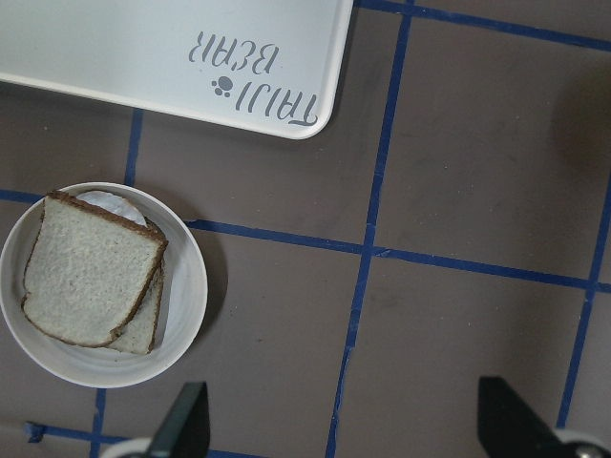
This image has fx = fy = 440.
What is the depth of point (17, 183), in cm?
43.7
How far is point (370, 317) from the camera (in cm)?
45.4
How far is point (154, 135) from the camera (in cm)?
43.4
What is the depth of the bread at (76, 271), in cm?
38.8
